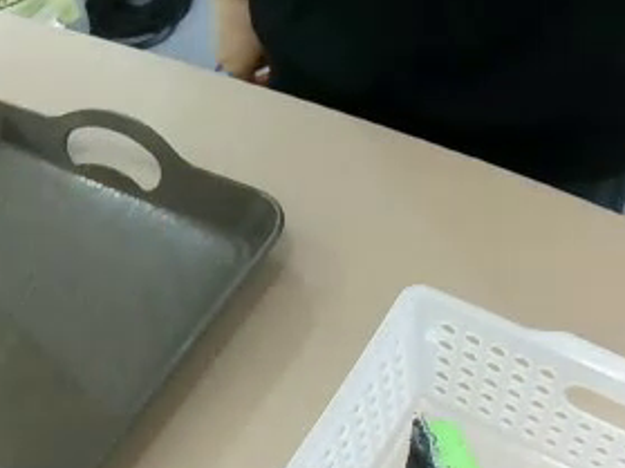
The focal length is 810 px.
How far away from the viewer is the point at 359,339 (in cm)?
42.5

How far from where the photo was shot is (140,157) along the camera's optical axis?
1.709 ft

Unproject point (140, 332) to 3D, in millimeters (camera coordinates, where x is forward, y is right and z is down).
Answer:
(439, -95, 54)

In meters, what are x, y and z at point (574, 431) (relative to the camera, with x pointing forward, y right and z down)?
(0.345, 0.120, 0.086)

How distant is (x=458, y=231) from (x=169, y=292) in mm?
169

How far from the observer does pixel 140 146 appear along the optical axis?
1.727 ft

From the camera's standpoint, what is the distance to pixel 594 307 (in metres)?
0.424

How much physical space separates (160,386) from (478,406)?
15.4 centimetres

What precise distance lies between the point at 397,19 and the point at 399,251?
171 millimetres

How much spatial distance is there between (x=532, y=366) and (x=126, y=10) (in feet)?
6.833

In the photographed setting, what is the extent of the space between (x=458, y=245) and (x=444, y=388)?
0.105m

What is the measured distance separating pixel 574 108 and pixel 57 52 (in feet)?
1.323

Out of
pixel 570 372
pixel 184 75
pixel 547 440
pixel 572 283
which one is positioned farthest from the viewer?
pixel 184 75

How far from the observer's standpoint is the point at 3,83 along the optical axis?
60.9 cm

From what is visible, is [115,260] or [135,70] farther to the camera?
[135,70]

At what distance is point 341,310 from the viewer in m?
0.438

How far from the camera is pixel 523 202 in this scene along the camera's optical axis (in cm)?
47.5

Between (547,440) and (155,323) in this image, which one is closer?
(547,440)

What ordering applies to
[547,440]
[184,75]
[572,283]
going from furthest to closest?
1. [184,75]
2. [572,283]
3. [547,440]

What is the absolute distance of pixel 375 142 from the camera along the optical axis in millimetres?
518

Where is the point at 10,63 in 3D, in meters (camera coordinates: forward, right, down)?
(0.628, -0.246, -0.144)

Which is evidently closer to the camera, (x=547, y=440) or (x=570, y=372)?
(x=570, y=372)

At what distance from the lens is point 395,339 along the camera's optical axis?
1.127ft
